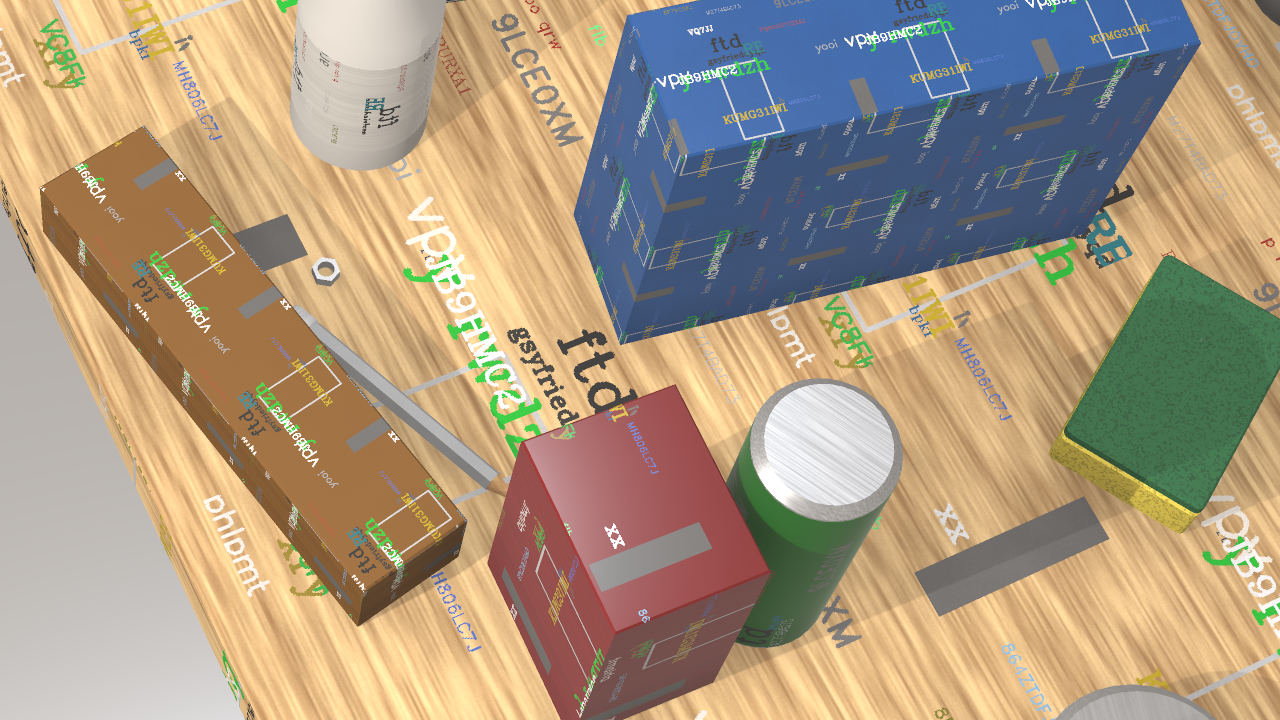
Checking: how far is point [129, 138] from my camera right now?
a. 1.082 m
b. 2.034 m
a
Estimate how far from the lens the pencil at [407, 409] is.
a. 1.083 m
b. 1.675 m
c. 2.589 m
a
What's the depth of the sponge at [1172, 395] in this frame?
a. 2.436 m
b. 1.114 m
b
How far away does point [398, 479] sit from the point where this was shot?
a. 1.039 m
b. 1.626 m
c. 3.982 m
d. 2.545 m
a
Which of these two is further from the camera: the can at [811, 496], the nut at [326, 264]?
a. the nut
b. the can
a
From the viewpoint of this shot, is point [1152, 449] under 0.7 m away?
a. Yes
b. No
b
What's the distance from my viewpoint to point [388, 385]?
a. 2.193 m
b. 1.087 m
b
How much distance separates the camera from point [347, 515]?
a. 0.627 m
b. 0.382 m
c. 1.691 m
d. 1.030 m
d
